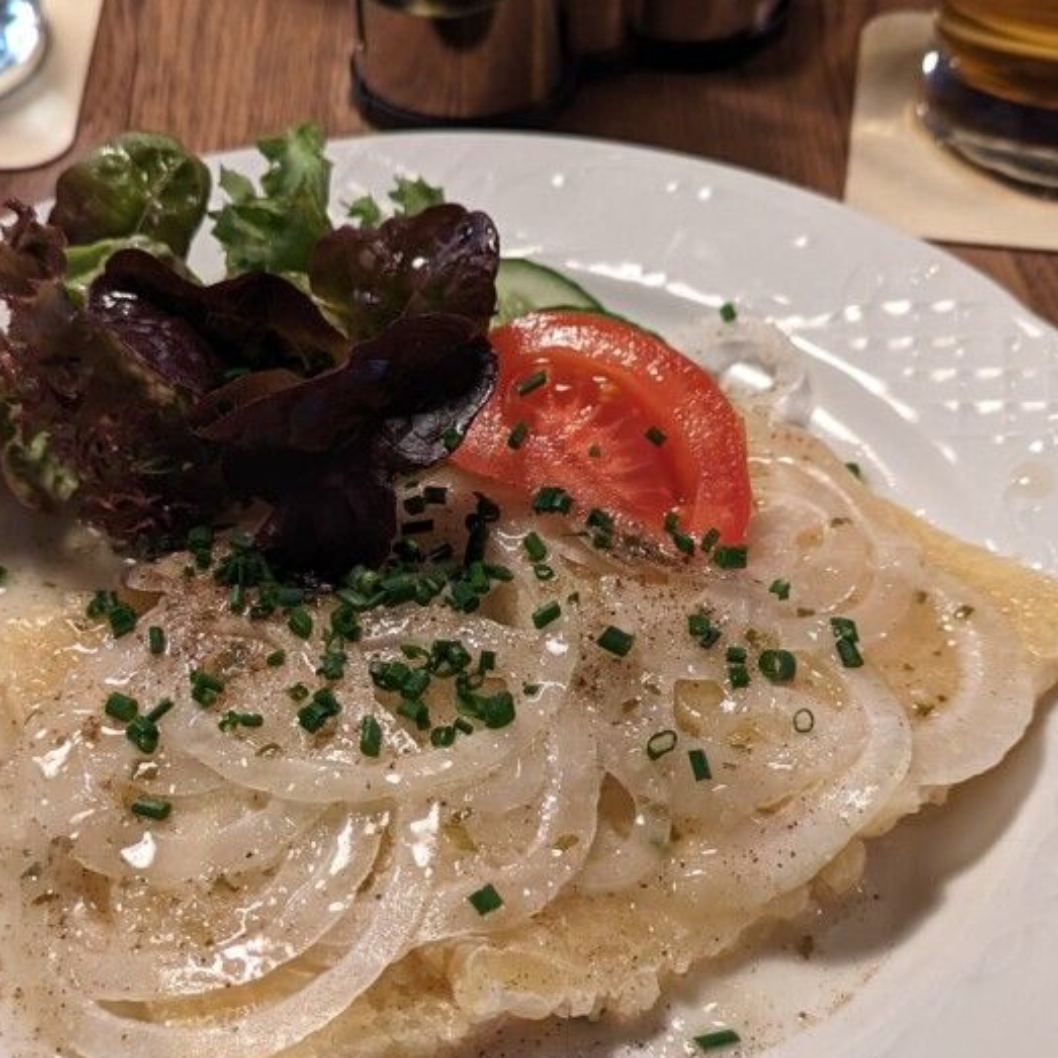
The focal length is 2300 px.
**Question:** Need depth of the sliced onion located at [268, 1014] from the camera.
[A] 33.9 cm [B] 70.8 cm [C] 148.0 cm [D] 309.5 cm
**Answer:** [A] 33.9 cm

